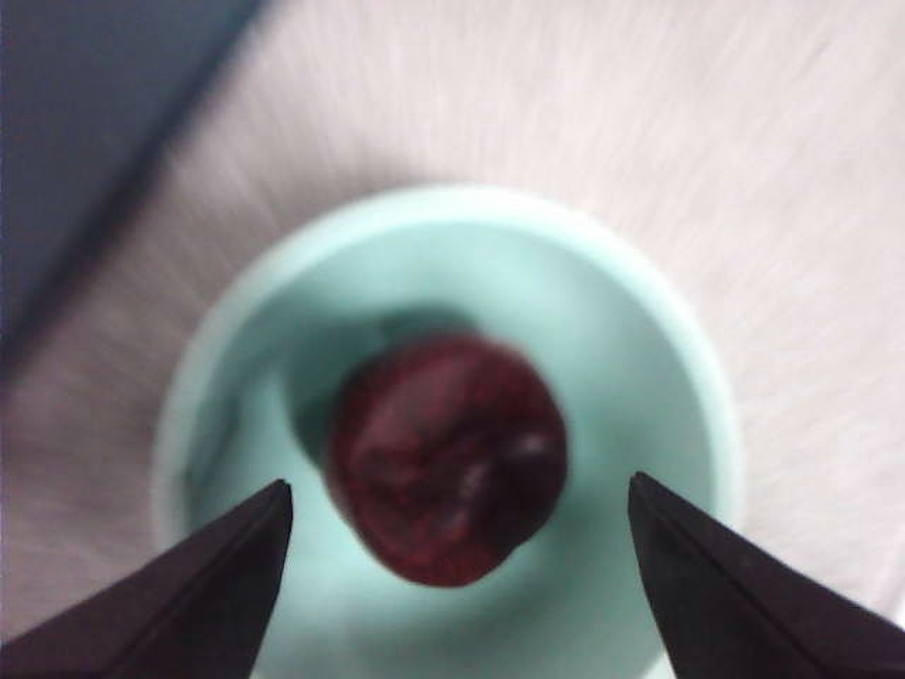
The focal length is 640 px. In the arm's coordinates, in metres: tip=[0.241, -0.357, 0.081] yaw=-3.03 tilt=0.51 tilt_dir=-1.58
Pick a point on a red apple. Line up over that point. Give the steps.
Red apple: pixel (444, 467)
Going straight down, the gripper lands at: (465, 491)
Offset right in the picture ≈ -0.005 m
Offset up in the picture ≈ 0.005 m
Picture right, in the arm's axes = (cos(yaw), sin(yaw)) = (cos(-3.03), sin(-3.03)) = (-0.994, -0.111)
Picture up, in the arm's axes = (-sin(yaw), cos(yaw)) = (0.111, -0.994)
Move = offset right * picture right + offset up * picture up = -0.005 * (-0.994, -0.111) + 0.005 * (0.111, -0.994) = (0.006, -0.004) m
Target = tip + move = (0.241, -0.357) + (0.006, -0.004) = (0.247, -0.361) m
Distance to move = sqrt(0.006^2 + (-0.004)^2) = 0.007 m
Lined up before moving (within 0.02 m)? 0.007 < 0.02, so yes
